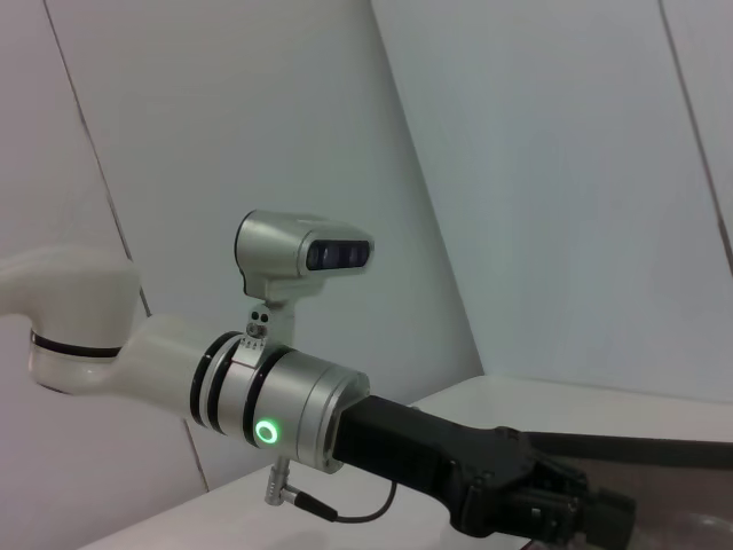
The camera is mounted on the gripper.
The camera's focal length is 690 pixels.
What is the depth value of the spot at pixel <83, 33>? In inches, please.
29.4 inches
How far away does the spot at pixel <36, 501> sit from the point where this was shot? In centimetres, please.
72.6 centimetres
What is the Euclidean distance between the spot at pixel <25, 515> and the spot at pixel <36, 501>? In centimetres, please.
1.6 centimetres
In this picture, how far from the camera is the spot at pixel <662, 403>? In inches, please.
24.4 inches
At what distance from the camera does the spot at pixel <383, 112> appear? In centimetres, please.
88.0 centimetres
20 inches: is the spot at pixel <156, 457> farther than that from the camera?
yep
